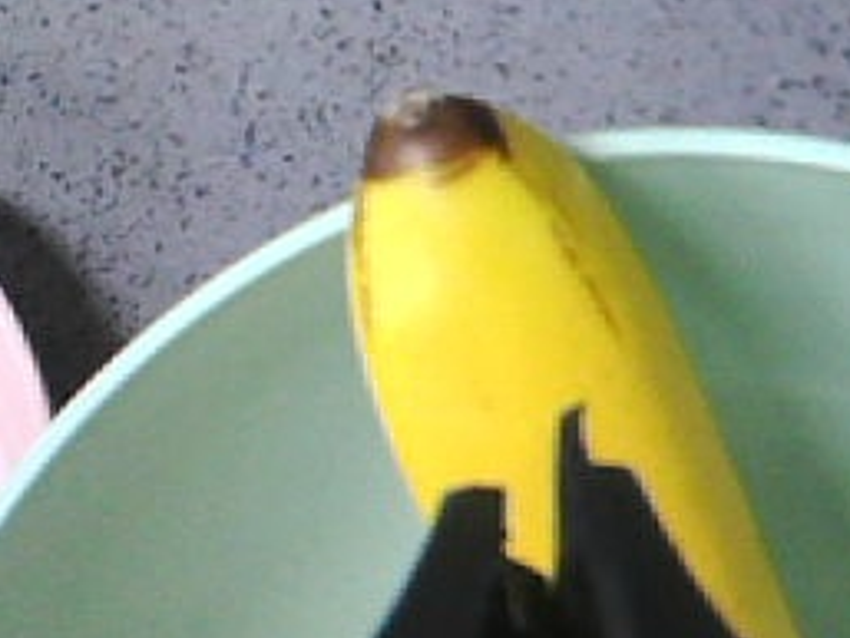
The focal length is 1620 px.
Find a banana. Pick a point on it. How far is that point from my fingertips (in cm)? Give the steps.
Where the fingertips would meet: pixel (557, 603), depth ≈ 11.7 cm
Banana: pixel (507, 309), depth ≈ 18.1 cm
Ahead = object depth - fingertip depth = 18.1 - 11.7 = 6.4 cm
Right of the fingertips ≈ -0.4 cm
Down from the fingertips ≈ -1.5 cm
Total distance = √(ahead² + right² + down²) = √(6.4² + (-0.4)² + (-1.5)²) = 6.6 cm
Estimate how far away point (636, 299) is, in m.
0.189
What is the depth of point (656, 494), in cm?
19.0
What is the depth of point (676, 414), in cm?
19.2
